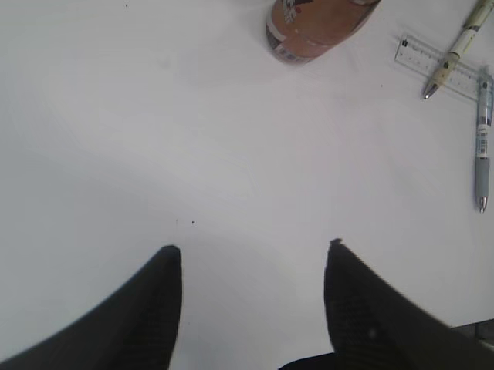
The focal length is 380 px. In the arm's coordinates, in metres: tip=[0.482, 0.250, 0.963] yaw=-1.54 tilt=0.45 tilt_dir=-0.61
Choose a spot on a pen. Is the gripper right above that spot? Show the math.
Pen: at (486, 82)
Going straight down, the gripper lands at: (183, 208)
Offset right in the picture ~ 0.300 m
Offset up in the picture ~ 0.122 m
Picture right, in the arm's axes = (cos(yaw), sin(yaw)) = (cos(-1.54), sin(-1.54)) = (0.031, -1.000)
Picture up, in the arm's axes = (-sin(yaw), cos(yaw)) = (1.000, 0.031)
Move = offset right * picture right + offset up * picture up = 0.300 * (0.031, -1.000) + 0.122 * (1.000, 0.031) = (0.131, -0.296) m
New position = tip + move = (0.482, 0.250) + (0.131, -0.296) = (0.613, -0.046) m
Distance to move = sqrt(0.131**2 + (-0.296)**2) = 0.324 m
Lined up (within 0.02 m)? 0.324 >= 0.02, so no
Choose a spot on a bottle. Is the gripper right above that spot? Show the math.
Bottle: at (304, 28)
Going straight down, the gripper lands at: (183, 208)
Offset right in the picture ~ 0.073 m
Offset up in the picture ~ 0.129 m
Picture right, in the arm's axes = (cos(yaw), sin(yaw)) = (cos(-1.54), sin(-1.54)) = (0.031, -1.000)
Picture up, in the arm's axes = (-sin(yaw), cos(yaw)) = (1.000, 0.031)
Move = offset right * picture right + offset up * picture up = 0.073 * (0.031, -1.000) + 0.129 * (1.000, 0.031) = (0.131, -0.069) m
New position = tip + move = (0.482, 0.250) + (0.131, -0.069) = (0.613, 0.181) m
Distance to move = sqrt(0.131**2 + (-0.069)**2) = 0.148 m
Lined up (within 0.02 m)? 0.148 >= 0.02, so no
